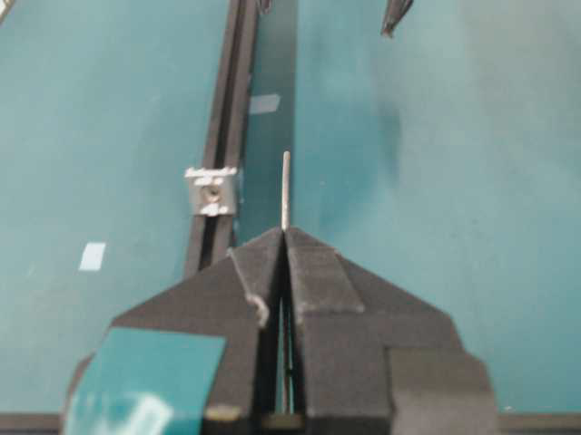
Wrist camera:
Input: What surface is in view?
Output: A flat teal worktop.
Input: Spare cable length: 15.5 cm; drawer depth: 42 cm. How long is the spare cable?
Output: The spare cable is 15.5 cm long.
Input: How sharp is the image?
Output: It's rather soft and low in detail, with the gripper looking blurry.
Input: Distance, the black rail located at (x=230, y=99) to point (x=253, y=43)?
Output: 6.1 centimeters
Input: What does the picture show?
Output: A dark gripper with a teal patch reaches over a blue-green surface, where a dark rail carries a small silver-white square fitting.
